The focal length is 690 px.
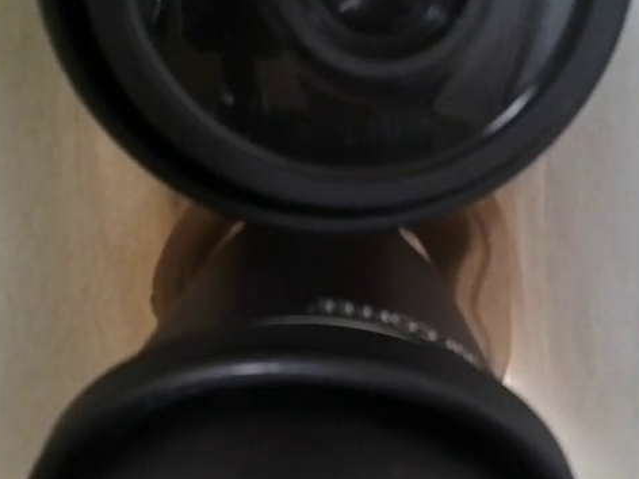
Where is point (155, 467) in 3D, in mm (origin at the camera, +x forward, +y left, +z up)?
(79, 20, -27)

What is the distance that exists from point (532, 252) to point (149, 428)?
0.634 ft

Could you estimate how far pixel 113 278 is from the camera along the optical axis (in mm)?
226

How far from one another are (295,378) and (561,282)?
197 mm

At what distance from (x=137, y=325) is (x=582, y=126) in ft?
0.56

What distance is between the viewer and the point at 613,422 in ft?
0.95

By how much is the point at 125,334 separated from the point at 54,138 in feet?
0.24

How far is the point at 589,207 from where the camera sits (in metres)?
0.25

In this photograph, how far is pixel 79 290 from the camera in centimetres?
22.6

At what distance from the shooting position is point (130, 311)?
0.759 ft

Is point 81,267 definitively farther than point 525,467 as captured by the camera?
Yes

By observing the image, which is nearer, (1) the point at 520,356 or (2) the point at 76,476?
(2) the point at 76,476

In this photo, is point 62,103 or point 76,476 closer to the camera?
point 76,476

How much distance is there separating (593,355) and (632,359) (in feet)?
0.07

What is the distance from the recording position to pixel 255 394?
85 mm

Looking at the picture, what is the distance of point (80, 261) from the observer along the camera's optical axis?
8.76 inches

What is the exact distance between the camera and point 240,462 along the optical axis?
3.00 inches

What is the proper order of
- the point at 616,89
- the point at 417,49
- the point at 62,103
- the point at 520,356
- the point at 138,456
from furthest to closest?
the point at 520,356 > the point at 616,89 > the point at 62,103 > the point at 417,49 > the point at 138,456

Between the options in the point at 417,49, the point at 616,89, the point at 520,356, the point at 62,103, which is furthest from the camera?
the point at 520,356

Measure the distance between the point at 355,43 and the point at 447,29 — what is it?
0.070ft

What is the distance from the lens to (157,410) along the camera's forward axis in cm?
8.5

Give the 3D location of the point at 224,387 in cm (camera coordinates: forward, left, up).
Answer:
(8.4, 1.2, -1.8)

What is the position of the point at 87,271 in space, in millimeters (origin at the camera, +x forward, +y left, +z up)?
(224, 78, -11)
